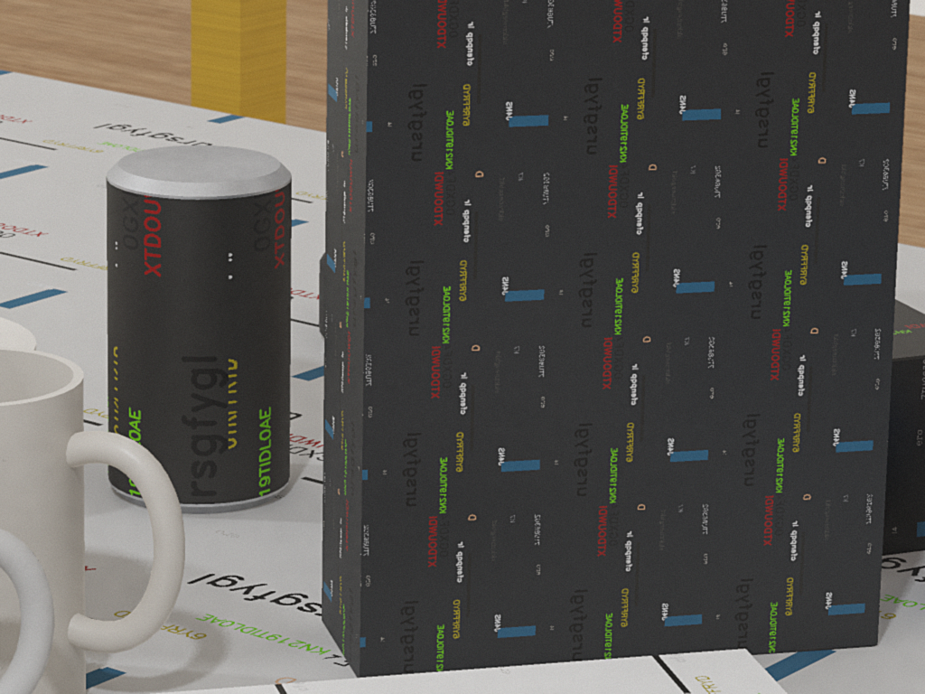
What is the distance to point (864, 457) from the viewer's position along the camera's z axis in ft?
4.188

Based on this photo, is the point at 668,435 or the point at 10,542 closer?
the point at 10,542

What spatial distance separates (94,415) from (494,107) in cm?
36.4

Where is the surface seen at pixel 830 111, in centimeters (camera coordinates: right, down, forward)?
(11.6, -7.4, 124.1)

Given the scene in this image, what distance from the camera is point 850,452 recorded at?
4.182ft

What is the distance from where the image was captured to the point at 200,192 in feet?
4.527

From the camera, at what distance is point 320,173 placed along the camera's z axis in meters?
1.921

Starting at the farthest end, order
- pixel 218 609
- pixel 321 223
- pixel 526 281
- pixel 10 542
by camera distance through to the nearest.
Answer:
pixel 321 223
pixel 218 609
pixel 526 281
pixel 10 542

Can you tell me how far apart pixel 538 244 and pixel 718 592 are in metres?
0.135

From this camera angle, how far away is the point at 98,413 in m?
1.531

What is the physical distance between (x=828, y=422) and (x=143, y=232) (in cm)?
26.6

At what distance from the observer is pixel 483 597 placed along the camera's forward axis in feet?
4.125

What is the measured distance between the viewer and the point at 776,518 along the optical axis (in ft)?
4.182

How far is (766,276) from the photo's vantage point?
1.251m

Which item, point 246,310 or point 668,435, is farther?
point 246,310

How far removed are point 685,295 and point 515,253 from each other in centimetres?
5.8

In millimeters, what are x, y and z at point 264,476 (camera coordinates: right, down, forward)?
(-71, 47, 1419)
